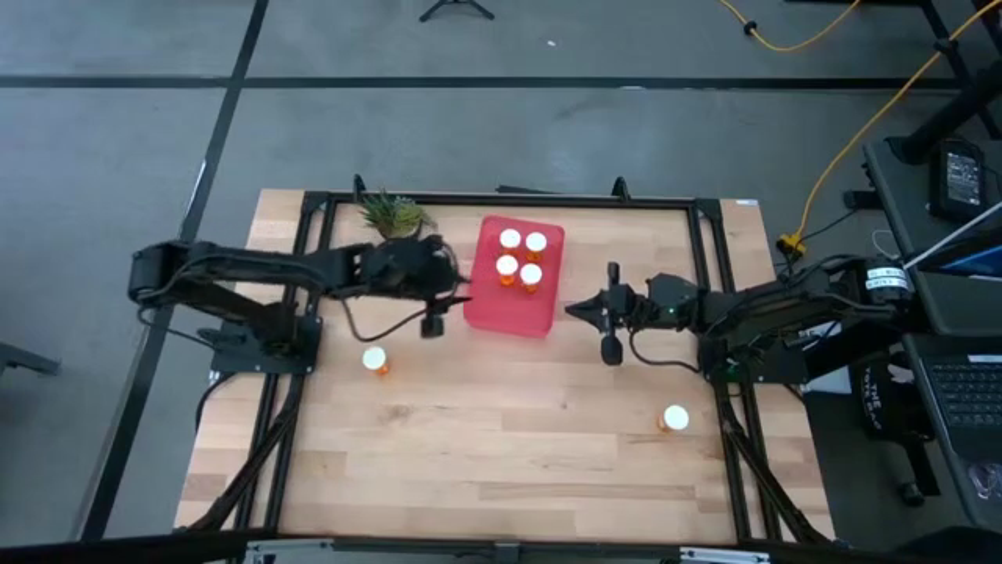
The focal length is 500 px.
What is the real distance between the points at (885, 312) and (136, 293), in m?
1.040
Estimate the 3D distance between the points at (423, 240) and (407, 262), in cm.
15.6
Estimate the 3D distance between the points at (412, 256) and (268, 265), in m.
0.207
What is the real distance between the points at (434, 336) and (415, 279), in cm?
10.0
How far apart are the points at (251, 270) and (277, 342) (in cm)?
25.2
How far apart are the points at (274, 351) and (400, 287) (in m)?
0.316
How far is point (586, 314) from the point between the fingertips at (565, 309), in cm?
4.3
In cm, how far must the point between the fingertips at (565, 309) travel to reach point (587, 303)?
4.4
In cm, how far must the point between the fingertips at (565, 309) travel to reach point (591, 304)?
5.0
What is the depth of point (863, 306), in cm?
68.8
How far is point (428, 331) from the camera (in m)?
0.848
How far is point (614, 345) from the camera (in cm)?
87.3
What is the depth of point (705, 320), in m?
0.851
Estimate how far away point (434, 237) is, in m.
0.880
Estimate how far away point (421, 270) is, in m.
0.834
